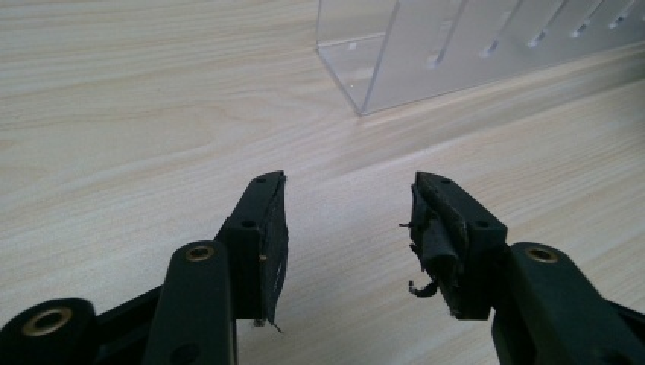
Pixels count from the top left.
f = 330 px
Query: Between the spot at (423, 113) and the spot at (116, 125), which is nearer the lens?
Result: The spot at (116, 125) is closest.
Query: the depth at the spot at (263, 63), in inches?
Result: 8.4 in from the camera.
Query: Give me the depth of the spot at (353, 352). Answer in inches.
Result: About 5.1 in.
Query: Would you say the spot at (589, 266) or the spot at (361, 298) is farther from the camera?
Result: The spot at (589, 266) is further away.
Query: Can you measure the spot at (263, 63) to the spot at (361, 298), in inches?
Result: Somewhere around 6.1 in.
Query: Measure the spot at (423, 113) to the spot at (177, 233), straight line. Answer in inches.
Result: ~6.2 in
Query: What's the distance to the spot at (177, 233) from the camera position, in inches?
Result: The spot at (177, 233) sits about 5.8 in away.
